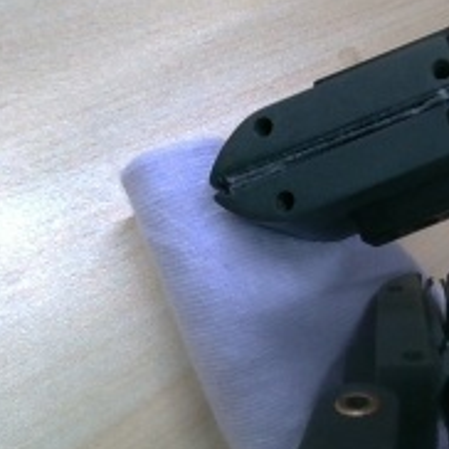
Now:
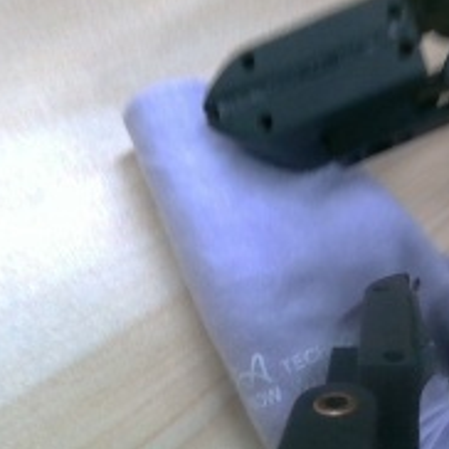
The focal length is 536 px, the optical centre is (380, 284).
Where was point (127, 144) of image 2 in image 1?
[123, 208]
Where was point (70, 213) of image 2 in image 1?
[56, 288]
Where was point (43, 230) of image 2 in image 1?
[24, 310]
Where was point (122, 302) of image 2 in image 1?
[114, 387]
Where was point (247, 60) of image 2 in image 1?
[264, 126]
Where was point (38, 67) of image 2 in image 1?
[20, 123]
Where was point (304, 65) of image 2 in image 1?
[325, 135]
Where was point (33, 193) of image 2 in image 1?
[13, 268]
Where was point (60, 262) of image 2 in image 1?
[44, 346]
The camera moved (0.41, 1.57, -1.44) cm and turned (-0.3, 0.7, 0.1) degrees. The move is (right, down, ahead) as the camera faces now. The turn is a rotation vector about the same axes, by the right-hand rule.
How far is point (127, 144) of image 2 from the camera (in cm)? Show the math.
Same point in image 1: (123, 208)
Lens distortion: small
Corrected for the turn = (123, 208) rotated by (0.3, -0.7, -0.1) degrees = (115, 205)
Shift in y = 205 - 144 = 61 px
Pixels from centre = 205 - 284 = -79 px
Depth = (focal length · move down - pixels from centre · move ahead) / shift = (536 · 1.57 - (-79) · (-1.44)) / 61 = (841.52 - 113.76) / 61 = 727.76 / 61 = 11.9 cm
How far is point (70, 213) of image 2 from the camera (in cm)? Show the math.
Same point in image 1: (56, 288)
Lens distortion: small
Corrected for the turn = (56, 288) rotated by (0.3, -0.7, -0.1) degrees = (47, 286)
Shift in y = 286 - 213 = 73 px
Pixels from centre = 286 - 284 = 2 px
Depth = (focal length · move down - pixels from centre · move ahead) / shift = (536 · 1.57 - 2 · (-1.44)) / 73 = (841.52 - (-2.88)) / 73 = 844.4 / 73 = 11.6 cm
